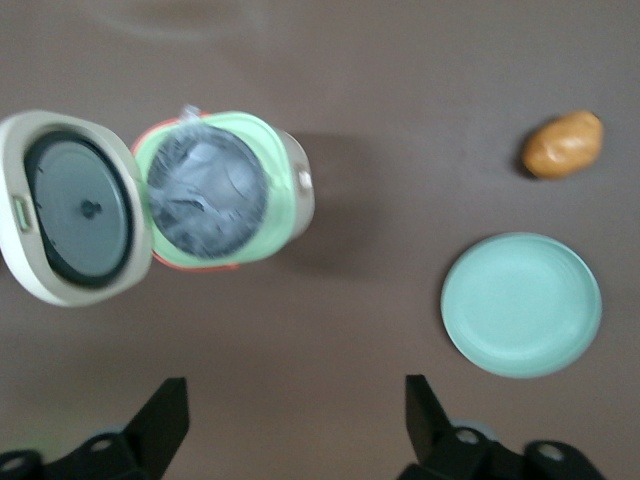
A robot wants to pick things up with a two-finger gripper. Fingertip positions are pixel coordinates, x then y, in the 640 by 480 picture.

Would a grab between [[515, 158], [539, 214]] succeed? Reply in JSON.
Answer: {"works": false, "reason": "slips"}

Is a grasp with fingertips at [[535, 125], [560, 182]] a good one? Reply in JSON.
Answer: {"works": true}

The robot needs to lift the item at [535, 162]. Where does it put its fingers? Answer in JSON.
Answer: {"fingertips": [[544, 116], [573, 179]]}

